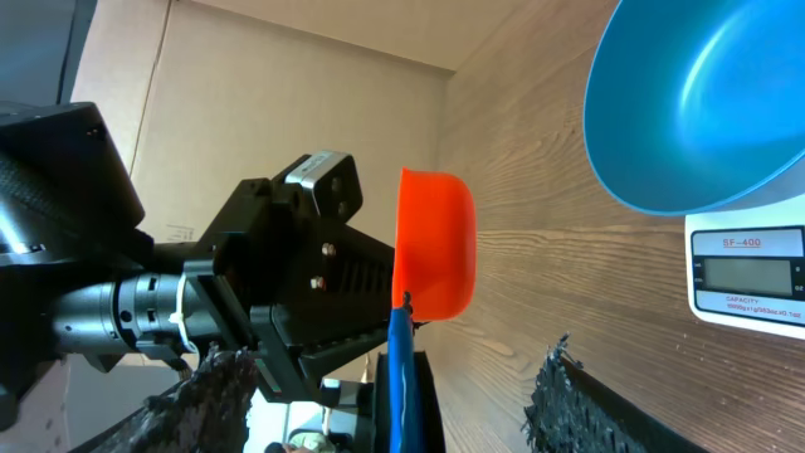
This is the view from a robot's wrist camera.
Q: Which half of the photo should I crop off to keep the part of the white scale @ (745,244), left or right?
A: left
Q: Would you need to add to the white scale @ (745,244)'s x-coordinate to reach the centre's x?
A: no
